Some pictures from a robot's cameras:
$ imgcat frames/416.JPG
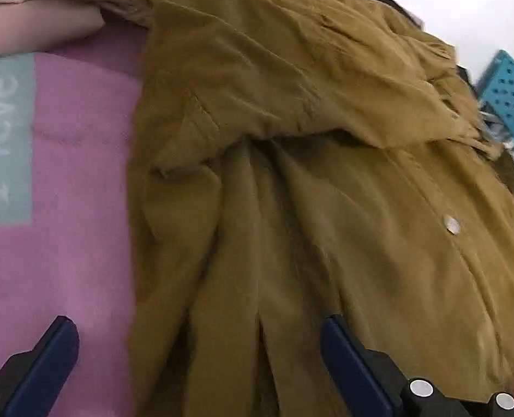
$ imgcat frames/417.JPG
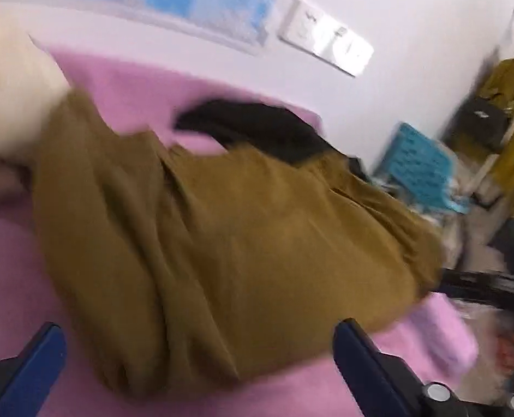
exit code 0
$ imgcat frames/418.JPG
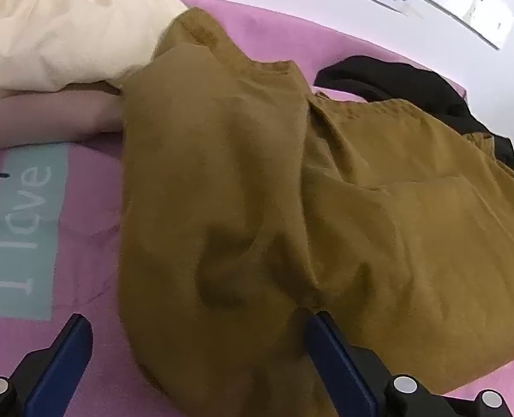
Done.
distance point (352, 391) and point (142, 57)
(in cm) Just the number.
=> 22.0
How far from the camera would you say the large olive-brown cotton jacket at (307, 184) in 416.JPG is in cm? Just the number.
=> 16.5
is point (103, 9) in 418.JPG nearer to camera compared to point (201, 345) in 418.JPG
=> No.
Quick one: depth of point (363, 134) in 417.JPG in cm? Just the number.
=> 85.4
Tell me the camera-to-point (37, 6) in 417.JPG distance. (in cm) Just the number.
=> 29.5
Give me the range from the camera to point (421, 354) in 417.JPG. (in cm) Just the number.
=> 36.4
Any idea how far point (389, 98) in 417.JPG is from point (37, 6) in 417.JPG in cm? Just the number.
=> 80.2
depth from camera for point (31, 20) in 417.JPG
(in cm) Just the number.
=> 30.3
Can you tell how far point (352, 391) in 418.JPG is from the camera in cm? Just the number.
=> 7.7
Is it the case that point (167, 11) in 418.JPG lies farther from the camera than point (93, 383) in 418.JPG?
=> Yes.
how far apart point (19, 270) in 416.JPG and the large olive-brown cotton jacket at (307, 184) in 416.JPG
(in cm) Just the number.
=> 13.9
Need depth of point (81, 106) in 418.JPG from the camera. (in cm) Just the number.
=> 18.8
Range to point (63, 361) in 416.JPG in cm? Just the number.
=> 8.4
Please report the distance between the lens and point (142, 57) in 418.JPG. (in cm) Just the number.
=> 20.1
